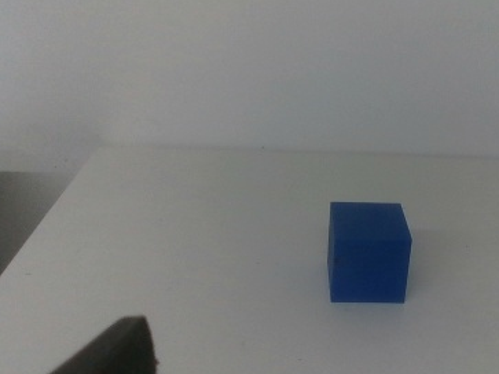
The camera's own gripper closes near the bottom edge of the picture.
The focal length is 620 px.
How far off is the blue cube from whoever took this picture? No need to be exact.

0.39 m, roughly.

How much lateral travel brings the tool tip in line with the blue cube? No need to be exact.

0.02 m right, more or less.

